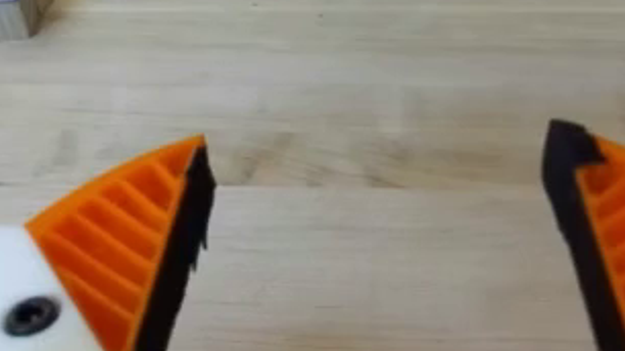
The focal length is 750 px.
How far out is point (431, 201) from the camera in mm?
389

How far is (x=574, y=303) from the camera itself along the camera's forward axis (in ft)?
1.12

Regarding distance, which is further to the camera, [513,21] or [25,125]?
[513,21]

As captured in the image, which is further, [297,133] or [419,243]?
[297,133]

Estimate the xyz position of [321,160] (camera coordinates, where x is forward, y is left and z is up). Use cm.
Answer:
(41.4, -0.5, 0.9)

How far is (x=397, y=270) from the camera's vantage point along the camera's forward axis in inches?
14.12

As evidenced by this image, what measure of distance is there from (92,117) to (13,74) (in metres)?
0.07

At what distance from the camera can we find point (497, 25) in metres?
0.50

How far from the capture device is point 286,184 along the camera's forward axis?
1.320 feet

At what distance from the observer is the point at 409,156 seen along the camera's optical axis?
16.25 inches

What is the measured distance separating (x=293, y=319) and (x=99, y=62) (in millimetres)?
237

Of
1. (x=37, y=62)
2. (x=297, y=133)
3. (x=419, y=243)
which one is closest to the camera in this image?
(x=419, y=243)

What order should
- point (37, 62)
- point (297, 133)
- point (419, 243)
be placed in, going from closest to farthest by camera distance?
1. point (419, 243)
2. point (297, 133)
3. point (37, 62)

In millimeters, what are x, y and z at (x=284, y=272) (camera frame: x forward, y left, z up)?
(362, 13, -45)

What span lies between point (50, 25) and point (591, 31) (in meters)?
0.37

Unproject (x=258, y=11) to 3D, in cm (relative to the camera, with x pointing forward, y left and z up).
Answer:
(52.1, 3.8, 11.6)

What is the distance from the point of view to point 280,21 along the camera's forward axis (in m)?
0.51

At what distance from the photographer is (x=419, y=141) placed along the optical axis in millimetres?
420

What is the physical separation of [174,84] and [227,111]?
4.4 cm

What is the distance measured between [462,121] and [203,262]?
169 millimetres

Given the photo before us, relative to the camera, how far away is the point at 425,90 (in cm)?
45.1

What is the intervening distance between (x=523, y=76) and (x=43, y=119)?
29.1 centimetres

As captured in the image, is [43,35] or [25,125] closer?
[25,125]
